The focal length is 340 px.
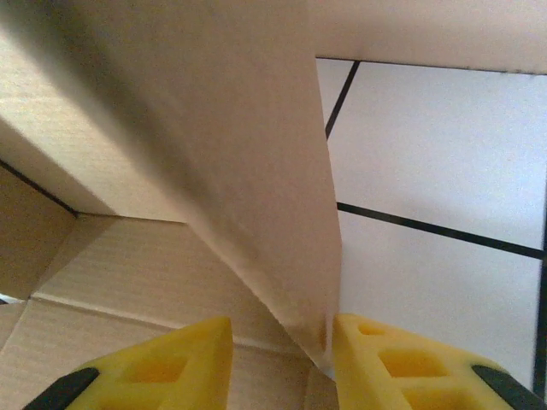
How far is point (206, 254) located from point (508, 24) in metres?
0.175

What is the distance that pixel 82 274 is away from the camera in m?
0.168

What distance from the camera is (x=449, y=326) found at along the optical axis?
120 millimetres

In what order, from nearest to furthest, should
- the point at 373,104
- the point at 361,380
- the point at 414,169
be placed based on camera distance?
1. the point at 361,380
2. the point at 414,169
3. the point at 373,104

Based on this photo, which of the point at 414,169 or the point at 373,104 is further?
the point at 373,104

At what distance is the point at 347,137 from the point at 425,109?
0.137 ft

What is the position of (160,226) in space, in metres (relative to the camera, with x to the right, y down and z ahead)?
(-0.057, 0.009, 0.171)

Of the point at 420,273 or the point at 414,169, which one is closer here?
the point at 420,273

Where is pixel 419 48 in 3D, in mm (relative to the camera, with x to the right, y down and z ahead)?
(78, -86, 180)

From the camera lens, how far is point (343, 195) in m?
0.157

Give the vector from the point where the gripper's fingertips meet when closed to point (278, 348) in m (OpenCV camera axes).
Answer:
(0.000, 0.020, 0.037)

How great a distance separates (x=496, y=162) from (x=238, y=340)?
0.440 ft

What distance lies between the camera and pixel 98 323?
0.501 ft

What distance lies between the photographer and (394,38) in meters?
0.180

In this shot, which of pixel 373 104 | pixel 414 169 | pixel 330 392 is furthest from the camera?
pixel 373 104

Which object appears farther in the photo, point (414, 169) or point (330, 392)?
point (414, 169)

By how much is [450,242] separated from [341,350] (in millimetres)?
80

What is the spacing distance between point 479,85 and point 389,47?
2.02 inches

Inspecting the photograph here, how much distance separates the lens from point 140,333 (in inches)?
5.73

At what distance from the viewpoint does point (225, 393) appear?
0.083 m

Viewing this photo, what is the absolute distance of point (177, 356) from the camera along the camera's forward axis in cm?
7.0

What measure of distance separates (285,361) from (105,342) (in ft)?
0.265

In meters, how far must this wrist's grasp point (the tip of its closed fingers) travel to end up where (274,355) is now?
0.042

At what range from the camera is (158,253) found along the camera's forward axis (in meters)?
0.164

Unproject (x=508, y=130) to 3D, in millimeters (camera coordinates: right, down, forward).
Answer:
(109, -36, 154)

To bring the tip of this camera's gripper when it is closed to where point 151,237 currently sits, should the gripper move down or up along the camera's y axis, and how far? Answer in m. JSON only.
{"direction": "up", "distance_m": 0.020}

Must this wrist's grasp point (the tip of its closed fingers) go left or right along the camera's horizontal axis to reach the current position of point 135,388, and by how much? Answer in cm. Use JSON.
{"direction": "left", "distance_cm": 2.6}
